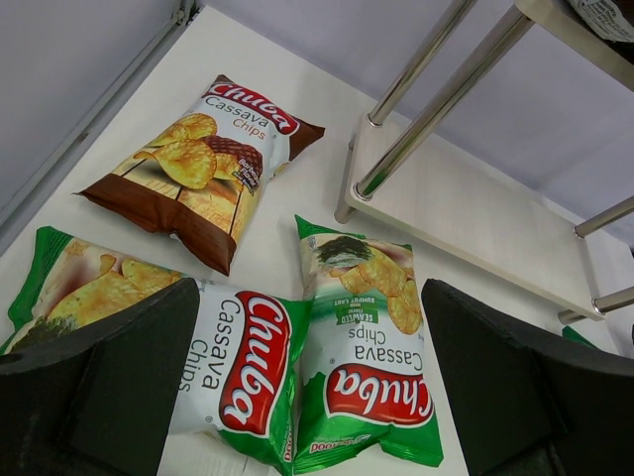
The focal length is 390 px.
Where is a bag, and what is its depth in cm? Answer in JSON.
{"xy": [367, 397], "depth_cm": 37.1}
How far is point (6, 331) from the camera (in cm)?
33.2
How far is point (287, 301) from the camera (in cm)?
40.5
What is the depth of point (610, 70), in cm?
30.2
